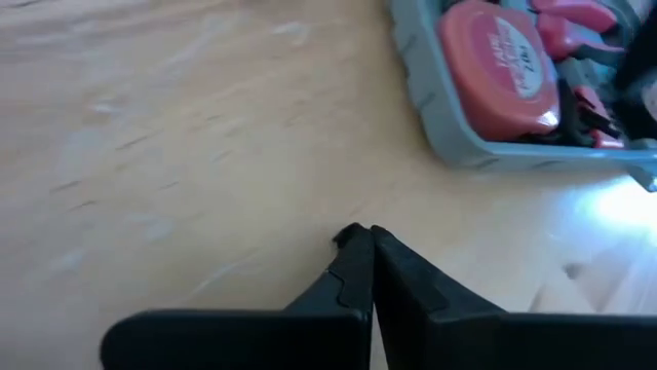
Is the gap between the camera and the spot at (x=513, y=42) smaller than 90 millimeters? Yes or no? no
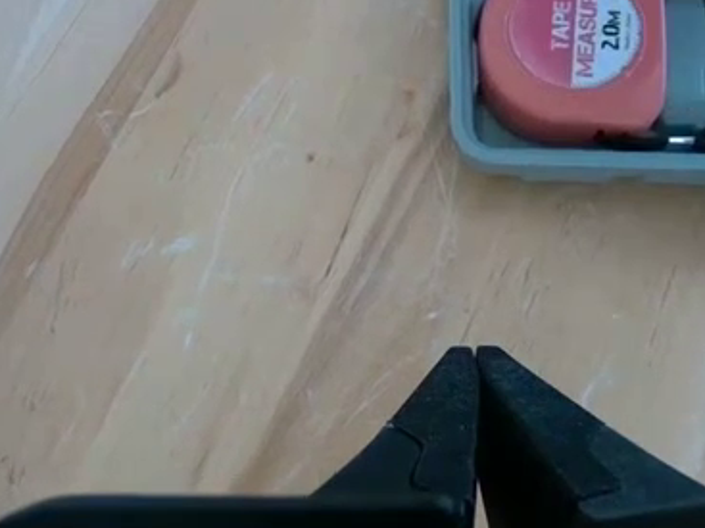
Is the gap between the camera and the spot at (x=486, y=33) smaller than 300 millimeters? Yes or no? yes
